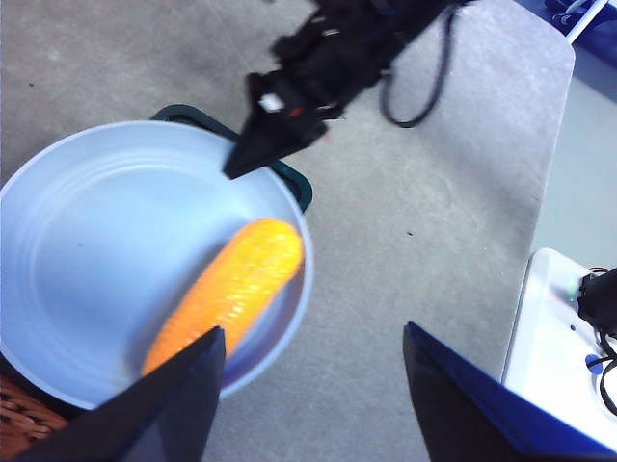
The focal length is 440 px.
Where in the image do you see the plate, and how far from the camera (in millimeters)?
(88,242), 317 millimeters

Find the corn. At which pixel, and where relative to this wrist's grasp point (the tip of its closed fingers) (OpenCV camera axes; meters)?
(227, 290), offset (-0.060, 0.009, 0.165)

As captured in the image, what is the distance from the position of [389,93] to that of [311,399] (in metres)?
0.37

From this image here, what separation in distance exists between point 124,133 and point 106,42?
161 mm

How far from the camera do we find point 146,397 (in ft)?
0.28

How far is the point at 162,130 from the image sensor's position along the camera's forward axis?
0.35 m

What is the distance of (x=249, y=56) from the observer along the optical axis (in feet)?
1.61

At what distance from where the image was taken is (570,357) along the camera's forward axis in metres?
0.43

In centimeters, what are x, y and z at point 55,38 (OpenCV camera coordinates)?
(-25.3, -18.9, 42.6)

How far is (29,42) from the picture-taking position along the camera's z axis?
41.5 cm

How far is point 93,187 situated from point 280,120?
0.504 ft

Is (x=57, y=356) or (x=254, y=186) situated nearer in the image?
(x=57, y=356)

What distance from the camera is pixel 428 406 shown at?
0.10m

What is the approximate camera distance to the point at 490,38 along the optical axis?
65.4 centimetres

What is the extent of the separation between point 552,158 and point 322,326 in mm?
400

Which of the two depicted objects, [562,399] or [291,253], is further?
[562,399]

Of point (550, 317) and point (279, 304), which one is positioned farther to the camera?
point (550, 317)

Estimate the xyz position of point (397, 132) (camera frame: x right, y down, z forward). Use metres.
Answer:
(0.095, -0.115, 0.506)

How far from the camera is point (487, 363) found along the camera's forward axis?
401mm
